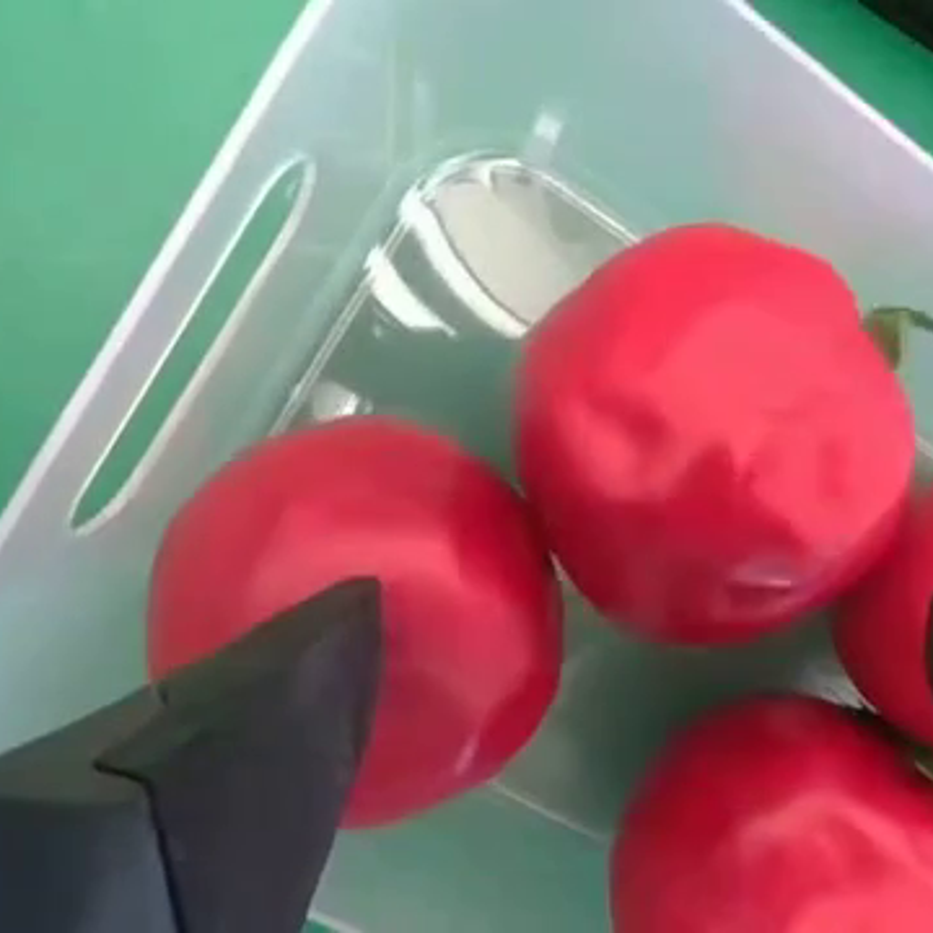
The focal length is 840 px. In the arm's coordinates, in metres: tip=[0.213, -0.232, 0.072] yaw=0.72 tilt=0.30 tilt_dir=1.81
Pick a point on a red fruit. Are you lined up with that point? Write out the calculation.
Red fruit: pixel (794, 833)
Going straight down, the gripper lands at: (653, 600)
Gap right in the image ≈ 0.027 m
Gap up in the image ≈ -0.044 m
Image right, in the arm's axes = (cos(yaw), sin(yaw)) = (cos(0.72), sin(0.72)) = (0.752, 0.659)
Image up, in the arm's axes = (-sin(yaw), cos(yaw)) = (-0.659, 0.752)
Move = gap right · image right + gap up · image up = 0.027 · (0.752, 0.659) + (-0.044) · (-0.659, 0.752) = (0.049, -0.015) m
Target = tip + move = (0.213, -0.232) + (0.049, -0.015) = (0.262, -0.247) m
Distance to move = √(0.049² + (-0.015)²) = 0.051 m
Lined up (within 0.02 m)? 0.051 ≥ 0.02, so no
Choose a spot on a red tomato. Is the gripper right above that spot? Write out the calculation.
Red tomato: pixel (356, 501)
Going straight down, the gripper lands at: (653, 600)
Gap right in the image ≈ -0.041 m
Gap up in the image ≈ 0.013 m
Image right, in the arm's axes = (cos(yaw), sin(yaw)) = (cos(0.72), sin(0.72)) = (0.752, 0.659)
Image up, in the arm's axes = (-sin(yaw), cos(yaw)) = (-0.659, 0.752)
Move = gap right · image right + gap up · image up = -0.041 · (0.752, 0.659) + 0.013 · (-0.659, 0.752) = (-0.039, -0.017) m
Target = tip + move = (0.213, -0.232) + (-0.039, -0.017) = (0.174, -0.249) m
Distance to move = √((-0.039)² + (-0.017)²) = 0.043 m
Lined up (within 0.02 m)? 0.043 ≥ 0.02, so no
